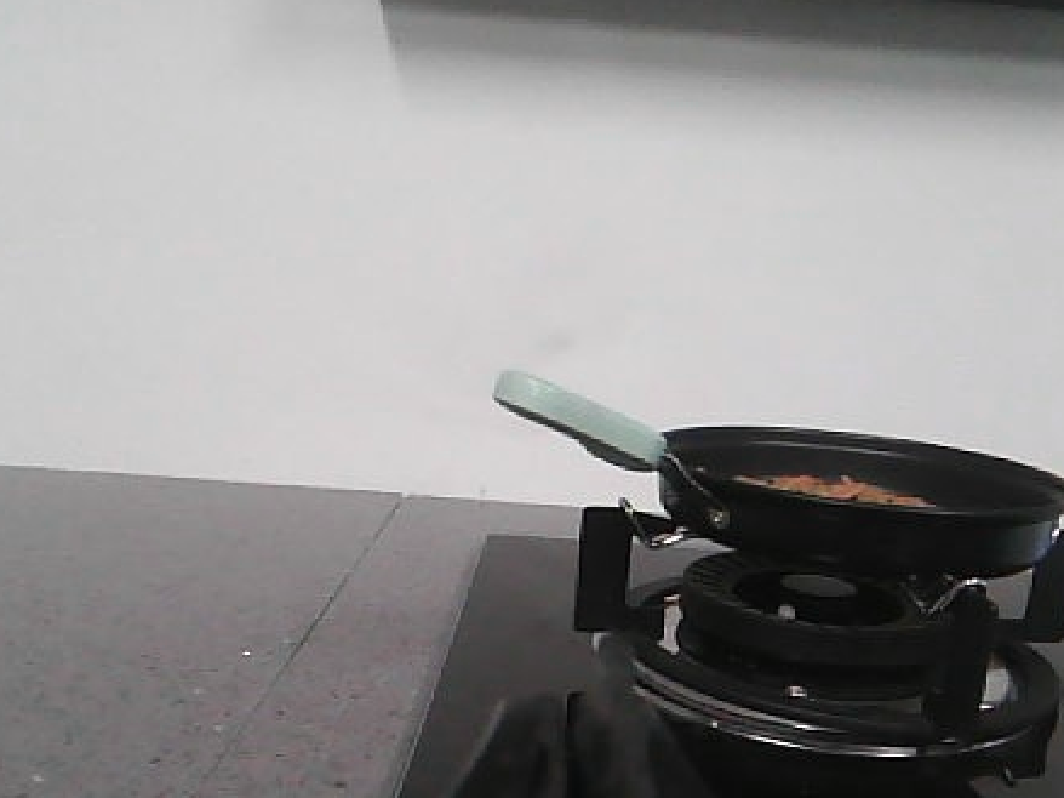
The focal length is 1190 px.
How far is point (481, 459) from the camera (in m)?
0.749
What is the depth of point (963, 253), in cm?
71.4
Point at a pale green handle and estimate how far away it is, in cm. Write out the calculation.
Pixel: (580, 420)
Edge pixels: (497, 379), (659, 460)
Apparent size = sqrt((659 - 497)**2 + (460 - 379)**2) = 181 px
True size ~ 6.1 cm
Distance = focal length * true size / apparent size = 1190 * 6.1 / 181 = 40.1 cm
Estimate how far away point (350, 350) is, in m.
0.730
